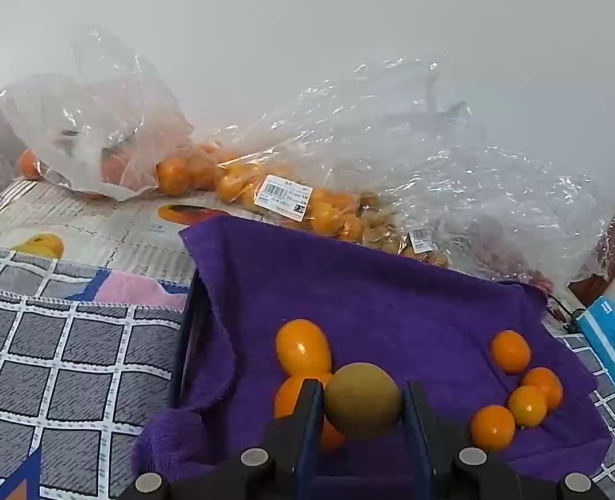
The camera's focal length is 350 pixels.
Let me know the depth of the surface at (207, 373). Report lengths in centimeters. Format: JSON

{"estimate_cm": 18}

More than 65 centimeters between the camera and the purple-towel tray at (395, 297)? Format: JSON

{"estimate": false}

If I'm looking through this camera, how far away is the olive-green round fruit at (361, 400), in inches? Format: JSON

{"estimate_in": 4}

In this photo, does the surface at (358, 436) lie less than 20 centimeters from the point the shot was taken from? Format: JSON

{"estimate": true}

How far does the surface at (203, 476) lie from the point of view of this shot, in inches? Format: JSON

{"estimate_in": 3}

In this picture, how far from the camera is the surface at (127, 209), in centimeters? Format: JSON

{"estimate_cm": 31}

